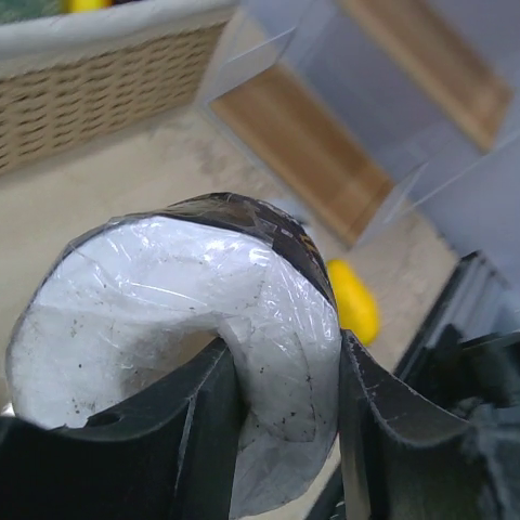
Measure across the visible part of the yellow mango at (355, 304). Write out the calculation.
Physical size ≈ 10.7 cm
Edge pixels: (346, 263), (365, 344)
Size in pixels = √((365 - 346)² + (344 - 263)²) = 83 px
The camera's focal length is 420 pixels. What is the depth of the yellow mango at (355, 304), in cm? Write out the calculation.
Distance from the camera = focal length · physical size / size in pixels = 420 · 10.7 / 83 = 54.1 cm
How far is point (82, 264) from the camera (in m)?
0.113
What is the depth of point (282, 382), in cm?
11.8
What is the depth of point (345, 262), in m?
0.560
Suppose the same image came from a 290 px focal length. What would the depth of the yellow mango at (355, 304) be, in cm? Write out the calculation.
Distance from the camera = focal length · physical size / size in pixels = 290 · 10.7 / 83 = 37.4 cm
